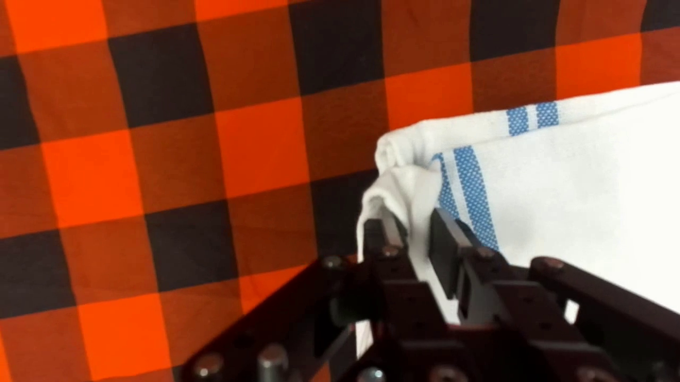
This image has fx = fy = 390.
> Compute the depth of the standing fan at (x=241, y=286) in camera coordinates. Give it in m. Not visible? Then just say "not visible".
not visible
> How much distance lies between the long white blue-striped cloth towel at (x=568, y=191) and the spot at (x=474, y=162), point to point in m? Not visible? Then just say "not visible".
0.045
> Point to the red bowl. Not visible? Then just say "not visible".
not visible
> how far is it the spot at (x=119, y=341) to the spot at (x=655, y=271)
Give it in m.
0.260
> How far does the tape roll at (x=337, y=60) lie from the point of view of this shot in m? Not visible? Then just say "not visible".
not visible
